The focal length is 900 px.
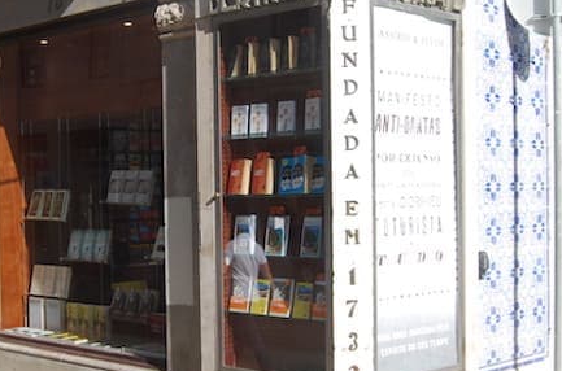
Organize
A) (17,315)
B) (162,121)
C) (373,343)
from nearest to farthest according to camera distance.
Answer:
(373,343), (162,121), (17,315)

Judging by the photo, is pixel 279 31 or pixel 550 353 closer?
pixel 279 31

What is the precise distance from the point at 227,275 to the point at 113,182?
1710 mm

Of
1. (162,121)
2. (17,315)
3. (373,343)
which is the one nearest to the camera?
(373,343)

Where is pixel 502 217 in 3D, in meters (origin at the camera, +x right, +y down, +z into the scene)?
(1.56, 0.23, 6.55)

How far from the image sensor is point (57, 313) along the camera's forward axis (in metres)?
7.39

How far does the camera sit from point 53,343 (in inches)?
275

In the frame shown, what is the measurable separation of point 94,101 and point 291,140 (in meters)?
2.17

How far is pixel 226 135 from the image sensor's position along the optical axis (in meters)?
5.75

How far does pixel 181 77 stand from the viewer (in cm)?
605

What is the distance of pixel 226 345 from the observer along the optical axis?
5691 millimetres

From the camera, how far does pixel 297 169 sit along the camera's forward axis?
5547mm

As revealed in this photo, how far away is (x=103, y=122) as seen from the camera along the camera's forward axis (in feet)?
23.0

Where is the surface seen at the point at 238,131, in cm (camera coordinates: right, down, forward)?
(-28, -34, 576)

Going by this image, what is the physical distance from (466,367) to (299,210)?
151 cm

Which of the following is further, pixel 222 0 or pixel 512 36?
pixel 512 36

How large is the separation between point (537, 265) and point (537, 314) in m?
0.37

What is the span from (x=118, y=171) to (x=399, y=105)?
8.16ft

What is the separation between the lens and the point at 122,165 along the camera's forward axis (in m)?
6.90

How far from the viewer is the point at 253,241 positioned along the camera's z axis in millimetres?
5755

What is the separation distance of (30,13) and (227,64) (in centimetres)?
219

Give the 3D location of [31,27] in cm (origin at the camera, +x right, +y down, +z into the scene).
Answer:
(-201, -127, 715)

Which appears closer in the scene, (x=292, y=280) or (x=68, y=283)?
(x=292, y=280)
